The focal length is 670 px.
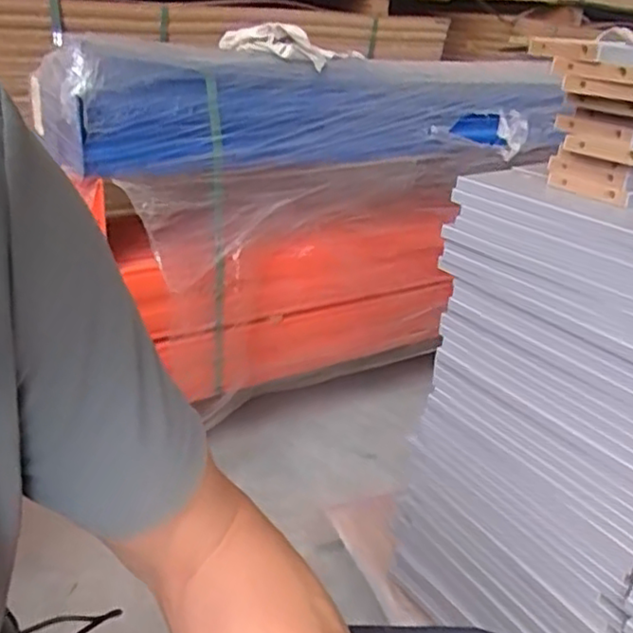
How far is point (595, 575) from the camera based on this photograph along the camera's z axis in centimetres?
58.9

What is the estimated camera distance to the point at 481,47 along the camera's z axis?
1.813 m

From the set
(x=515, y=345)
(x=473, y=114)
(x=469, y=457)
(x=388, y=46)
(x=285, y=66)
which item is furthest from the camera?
(x=388, y=46)

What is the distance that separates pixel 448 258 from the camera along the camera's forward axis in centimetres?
65.8

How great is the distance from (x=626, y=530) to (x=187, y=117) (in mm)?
780

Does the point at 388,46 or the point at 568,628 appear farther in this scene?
the point at 388,46

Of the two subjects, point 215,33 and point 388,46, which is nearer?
point 215,33

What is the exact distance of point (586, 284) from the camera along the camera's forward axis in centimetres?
53.6

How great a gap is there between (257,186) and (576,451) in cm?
67.4

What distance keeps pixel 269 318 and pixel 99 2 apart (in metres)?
0.642

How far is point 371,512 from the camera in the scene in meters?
1.006

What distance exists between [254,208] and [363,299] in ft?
1.150

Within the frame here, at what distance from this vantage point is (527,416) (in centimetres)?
62.4

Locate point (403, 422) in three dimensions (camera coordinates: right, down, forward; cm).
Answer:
(17.9, 21.8, 138.4)

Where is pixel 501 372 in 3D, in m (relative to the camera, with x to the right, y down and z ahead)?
(0.177, 0.054, 0.640)

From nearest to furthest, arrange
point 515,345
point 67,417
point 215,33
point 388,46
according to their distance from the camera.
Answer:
point 67,417 < point 515,345 < point 215,33 < point 388,46

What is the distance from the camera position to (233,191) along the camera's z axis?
41.84 inches

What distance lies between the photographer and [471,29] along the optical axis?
1.837 meters

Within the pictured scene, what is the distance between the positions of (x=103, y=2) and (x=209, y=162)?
1.406ft

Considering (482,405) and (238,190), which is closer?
(482,405)

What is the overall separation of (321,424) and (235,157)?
558 millimetres

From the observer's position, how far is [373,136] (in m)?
1.185

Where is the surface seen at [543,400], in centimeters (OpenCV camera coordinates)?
(20.5, 7.6, 60.4)
